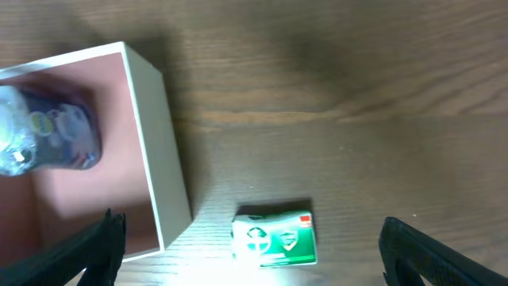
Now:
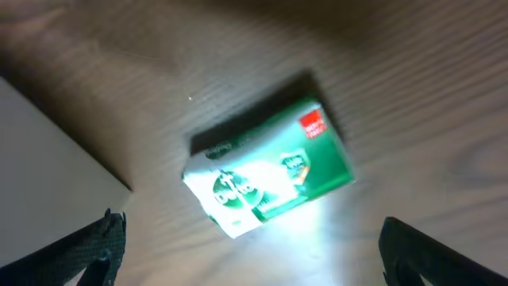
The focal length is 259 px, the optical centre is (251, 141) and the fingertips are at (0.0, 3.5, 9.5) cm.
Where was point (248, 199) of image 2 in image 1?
[260, 247]
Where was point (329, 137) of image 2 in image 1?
[310, 231]
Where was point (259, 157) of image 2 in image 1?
[275, 227]
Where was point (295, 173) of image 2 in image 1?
[288, 243]
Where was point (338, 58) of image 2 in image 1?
[325, 198]
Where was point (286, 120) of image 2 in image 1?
[293, 214]
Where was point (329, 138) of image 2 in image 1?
[310, 231]
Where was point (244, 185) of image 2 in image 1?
[261, 238]
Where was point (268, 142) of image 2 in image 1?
[282, 221]
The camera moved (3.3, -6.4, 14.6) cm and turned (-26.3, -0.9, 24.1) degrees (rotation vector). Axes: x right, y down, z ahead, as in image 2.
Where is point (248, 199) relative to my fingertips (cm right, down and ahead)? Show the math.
Same point in image 1: (260, 247)
Lens distortion: small
With the camera's turn undone = (260, 247) rotated by (26.3, 0.9, -24.1) degrees = (279, 113)
Parallax in y = 113 - 199 = -86 px
Pixels from centre = 113 - 141 = -28 px
Depth = (focal length × move down - pixels from centre × move ahead) / parallax = (259 × (-6.4) - (-28) × 14.6) / (-86) = (-1657.6 - (-408.8)) / (-86) = -1248.8 / (-86) = 14.5 cm
Right of the camera = (x - centre x) × depth / focal length = (248 - 251) × 14.5 / 259 = -0.2 cm
Down from the camera = (y - centre y) × depth / focal length = (199 - 141) × 14.5 / 259 = 3.2 cm
From the fingertips = (right, down, depth) - fingertips = (-0.2, 3.2, 14.5) - (0.0, 3.5, 9.5) = (-0.2, -0.3, 5.0) cm
Is that point where the fingertips would close? no
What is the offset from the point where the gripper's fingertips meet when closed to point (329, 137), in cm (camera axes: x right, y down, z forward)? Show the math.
Same point in image 1: (310, 231)
Lens distortion: small
With the camera's turn undone = (310, 231) rotated by (26.3, 0.9, -24.1) degrees = (319, 80)
Parallax in y = 80 - 137 = -57 px
Pixels from centre = 80 - 141 = -61 px
Depth = (focal length × move down - pixels from centre × move ahead) / parallax = (259 × (-6.4) - (-61) × 14.6) / (-57) = (-1657.6 - (-890.6)) / (-57) = -767 / (-57) = 13.5 cm
Right of the camera = (x - centre x) × depth / focal length = (329 - 251) × 13.5 / 259 = 4.1 cm
Down from the camera = (y - centre y) × depth / focal length = (137 - 141) × 13.5 / 259 = -0.2 cm
From the fingertips = (right, down, depth) - fingertips = (4.1, -0.2, 13.5) - (0.0, 3.5, 9.5) = (4.1, -3.7, 4.0) cm
Is that point where the fingertips would close? no
